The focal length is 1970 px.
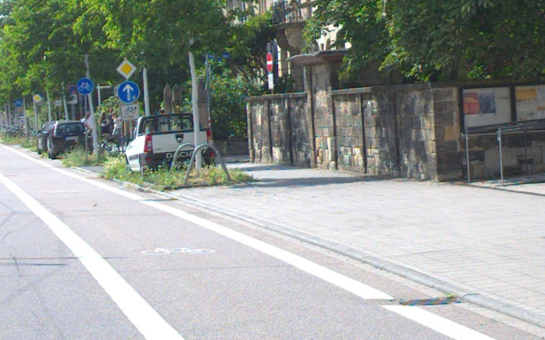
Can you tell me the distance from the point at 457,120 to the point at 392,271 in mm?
15577

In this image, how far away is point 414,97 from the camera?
36848mm

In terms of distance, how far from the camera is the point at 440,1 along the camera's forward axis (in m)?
33.4

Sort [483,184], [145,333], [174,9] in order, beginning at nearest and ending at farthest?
1. [145,333]
2. [483,184]
3. [174,9]

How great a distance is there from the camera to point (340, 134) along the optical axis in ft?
147

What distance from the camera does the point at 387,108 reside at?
39490mm

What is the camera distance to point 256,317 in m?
14.8

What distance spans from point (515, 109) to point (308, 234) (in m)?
11.0

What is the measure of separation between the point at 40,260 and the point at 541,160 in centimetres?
1539

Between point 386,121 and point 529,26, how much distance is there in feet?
24.4

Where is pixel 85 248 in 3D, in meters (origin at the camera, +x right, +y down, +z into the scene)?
(-2.10, 0.87, 22.18)

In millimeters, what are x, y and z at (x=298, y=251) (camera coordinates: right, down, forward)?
(274, 869, 21113)

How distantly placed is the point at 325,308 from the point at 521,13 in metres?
17.9

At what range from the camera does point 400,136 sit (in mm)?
38547

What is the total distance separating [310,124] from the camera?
48.6 metres

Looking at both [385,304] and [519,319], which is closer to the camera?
[519,319]

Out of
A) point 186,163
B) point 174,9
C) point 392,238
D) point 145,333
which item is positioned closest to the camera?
point 145,333

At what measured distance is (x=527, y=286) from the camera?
16394 millimetres

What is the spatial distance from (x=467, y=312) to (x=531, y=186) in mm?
16018

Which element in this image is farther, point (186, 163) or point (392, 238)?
point (186, 163)

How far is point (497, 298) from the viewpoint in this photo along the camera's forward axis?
15699mm

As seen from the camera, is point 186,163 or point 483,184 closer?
point 483,184

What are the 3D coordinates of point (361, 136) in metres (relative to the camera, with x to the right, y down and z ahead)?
(1.91, -0.72, 42.41)
